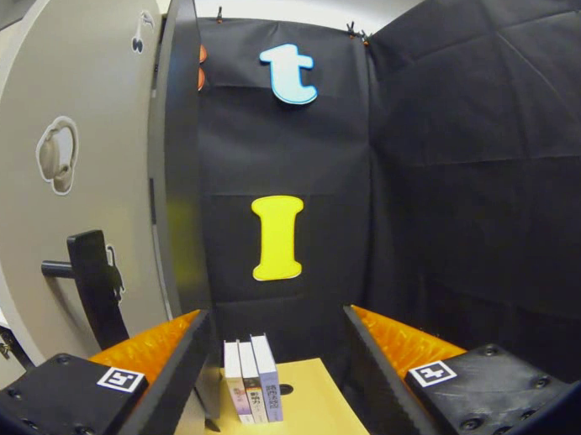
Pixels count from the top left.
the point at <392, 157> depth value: 32.4 inches
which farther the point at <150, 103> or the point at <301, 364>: the point at <301, 364>
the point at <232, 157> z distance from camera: 31.1 inches
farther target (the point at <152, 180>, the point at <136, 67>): the point at <152, 180>
